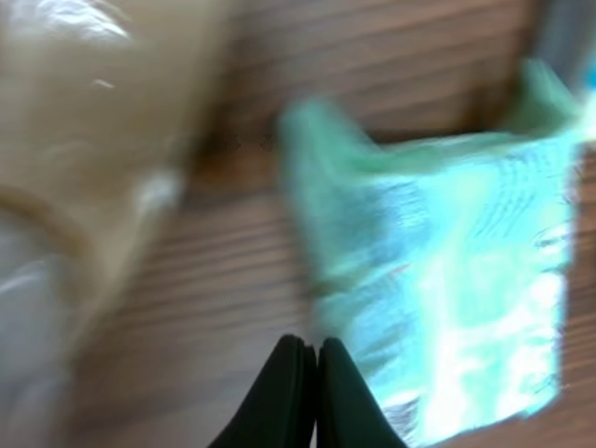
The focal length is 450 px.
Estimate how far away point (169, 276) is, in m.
0.130
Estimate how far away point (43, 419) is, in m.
0.135
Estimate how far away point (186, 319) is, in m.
0.135
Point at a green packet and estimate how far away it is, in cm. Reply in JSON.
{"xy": [435, 218], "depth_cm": 10.9}
